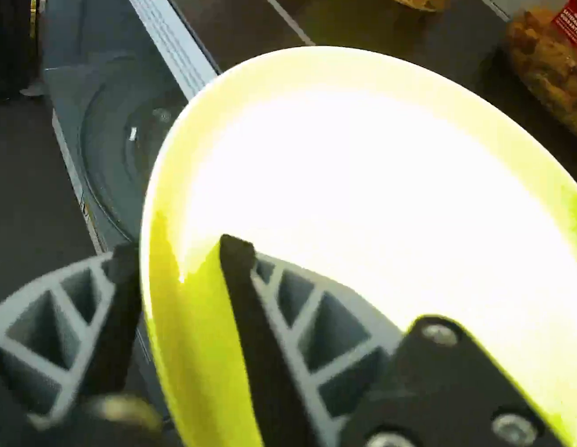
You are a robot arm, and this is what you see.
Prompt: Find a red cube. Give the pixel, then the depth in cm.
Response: Not found

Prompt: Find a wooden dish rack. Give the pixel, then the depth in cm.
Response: Wooden dish rack not visible

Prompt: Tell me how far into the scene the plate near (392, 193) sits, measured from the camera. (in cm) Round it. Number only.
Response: 19

